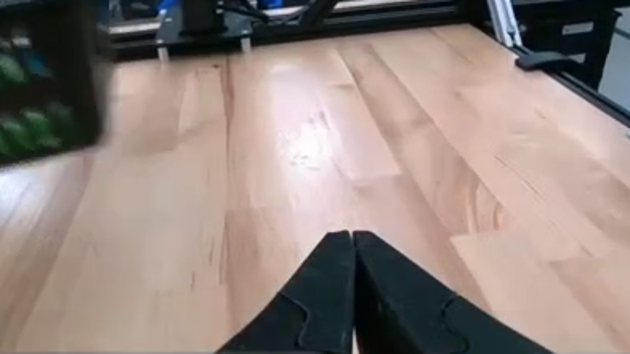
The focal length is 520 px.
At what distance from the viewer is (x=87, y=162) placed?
443 mm

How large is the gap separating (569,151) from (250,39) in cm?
42.7

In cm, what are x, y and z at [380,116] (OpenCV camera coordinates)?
(6.0, -5.6, 48.0)

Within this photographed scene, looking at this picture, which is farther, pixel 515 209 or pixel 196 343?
pixel 515 209

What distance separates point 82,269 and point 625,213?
34.8 cm

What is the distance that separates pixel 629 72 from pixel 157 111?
2673 millimetres

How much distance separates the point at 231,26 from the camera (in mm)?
693

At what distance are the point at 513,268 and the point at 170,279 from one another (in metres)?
0.20

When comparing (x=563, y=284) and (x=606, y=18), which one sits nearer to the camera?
(x=563, y=284)

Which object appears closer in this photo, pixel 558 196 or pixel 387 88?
pixel 558 196

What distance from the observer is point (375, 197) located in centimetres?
37.0

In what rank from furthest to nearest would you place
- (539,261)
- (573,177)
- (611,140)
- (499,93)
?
1. (499,93)
2. (611,140)
3. (573,177)
4. (539,261)

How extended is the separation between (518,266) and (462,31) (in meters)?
0.46

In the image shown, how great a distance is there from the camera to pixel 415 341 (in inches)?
2.52

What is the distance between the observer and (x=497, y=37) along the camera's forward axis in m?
0.64

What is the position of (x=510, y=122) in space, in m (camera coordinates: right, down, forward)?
(0.170, -0.048, 0.454)

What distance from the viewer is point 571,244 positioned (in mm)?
313

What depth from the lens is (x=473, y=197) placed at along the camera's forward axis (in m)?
0.36

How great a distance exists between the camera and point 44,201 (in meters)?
0.39

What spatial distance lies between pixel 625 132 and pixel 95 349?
42.1cm

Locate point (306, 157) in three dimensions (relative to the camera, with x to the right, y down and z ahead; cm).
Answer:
(-0.7, -1.6, 42.4)

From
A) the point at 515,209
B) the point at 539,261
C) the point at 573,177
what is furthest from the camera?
the point at 573,177

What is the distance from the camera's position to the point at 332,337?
0.211ft
